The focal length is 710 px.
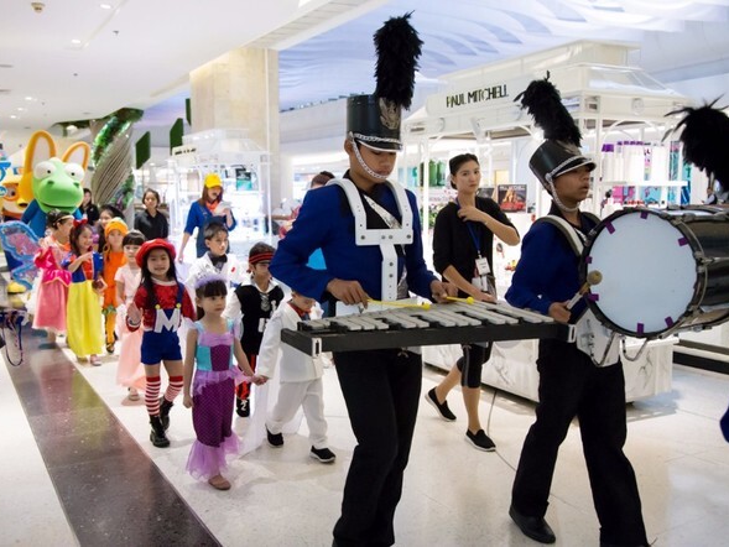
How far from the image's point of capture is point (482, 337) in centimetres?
202

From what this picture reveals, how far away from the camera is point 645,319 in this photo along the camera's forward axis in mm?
2149

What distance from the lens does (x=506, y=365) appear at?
4.74 metres

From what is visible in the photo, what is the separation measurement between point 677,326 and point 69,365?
5.18 m

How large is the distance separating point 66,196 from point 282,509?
5.78 m

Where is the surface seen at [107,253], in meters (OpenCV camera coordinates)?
(-2.22, -0.18, 6.15)

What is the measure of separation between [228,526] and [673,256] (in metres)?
2.04

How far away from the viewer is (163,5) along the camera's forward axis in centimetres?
788

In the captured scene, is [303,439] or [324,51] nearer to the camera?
[303,439]

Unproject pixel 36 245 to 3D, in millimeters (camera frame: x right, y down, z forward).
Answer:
(-3558, -302, 7725)

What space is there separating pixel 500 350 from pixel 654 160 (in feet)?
5.68

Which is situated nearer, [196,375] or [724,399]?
[196,375]

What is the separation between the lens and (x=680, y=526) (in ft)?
9.66

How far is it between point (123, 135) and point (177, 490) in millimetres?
16274

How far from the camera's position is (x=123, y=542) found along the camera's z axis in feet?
9.32

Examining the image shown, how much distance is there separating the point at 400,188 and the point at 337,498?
60.0 inches

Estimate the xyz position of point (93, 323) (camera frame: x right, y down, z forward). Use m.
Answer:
(-2.29, 0.42, 6.03)

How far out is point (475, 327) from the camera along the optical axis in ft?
6.60

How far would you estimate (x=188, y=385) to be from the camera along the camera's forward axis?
11.4ft

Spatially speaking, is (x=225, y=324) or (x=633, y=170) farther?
(x=633, y=170)

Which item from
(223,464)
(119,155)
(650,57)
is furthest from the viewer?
(119,155)

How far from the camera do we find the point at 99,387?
17.2 feet

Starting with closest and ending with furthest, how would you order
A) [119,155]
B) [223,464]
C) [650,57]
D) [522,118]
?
1. [223,464]
2. [522,118]
3. [650,57]
4. [119,155]
